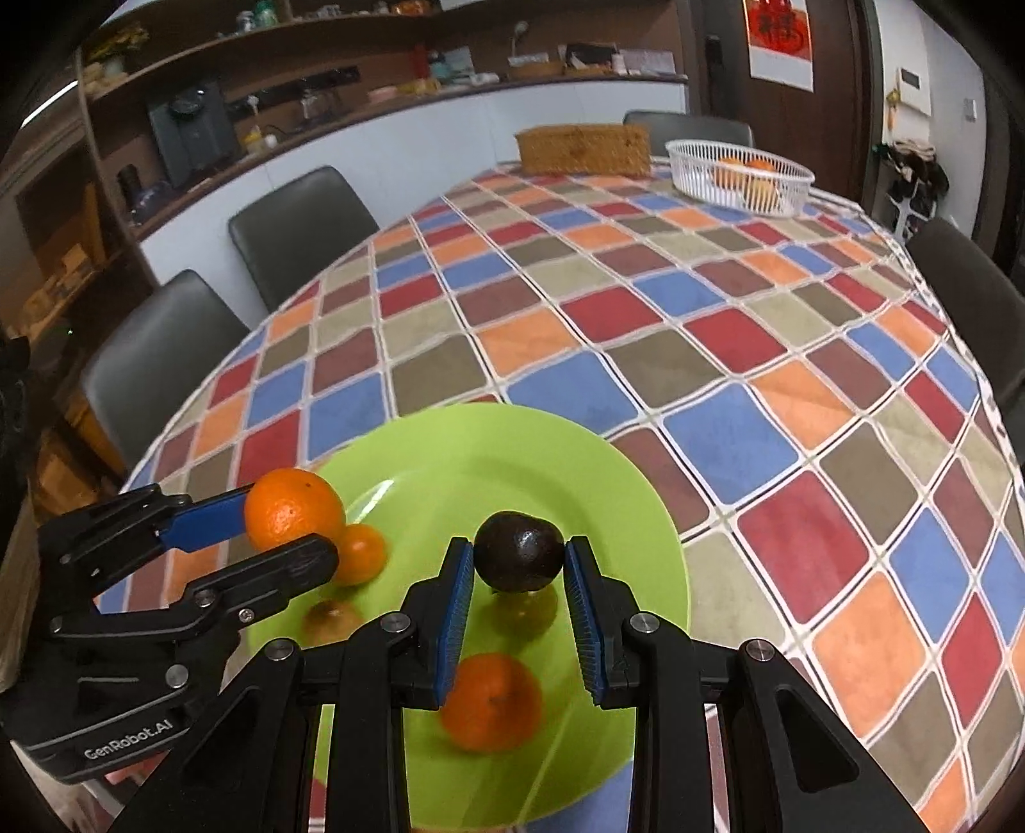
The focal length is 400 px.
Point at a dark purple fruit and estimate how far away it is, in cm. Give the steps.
Location: (517, 550)
Opposite edges: (517, 592), (519, 512)
Size in the image = sqrt((519 - 517)**2 + (592 - 512)**2) = 80 px
Real size ~ 2.6 cm
Distance = focal length * real size / size in the image = 400 * 2.6 / 80 = 13.0 cm
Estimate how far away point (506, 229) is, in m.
0.469
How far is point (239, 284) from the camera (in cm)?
75.0
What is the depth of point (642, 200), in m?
0.491
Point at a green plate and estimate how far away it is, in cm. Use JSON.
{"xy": [428, 475], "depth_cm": 22.0}
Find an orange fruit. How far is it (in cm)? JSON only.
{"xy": [492, 707], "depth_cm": 11.6}
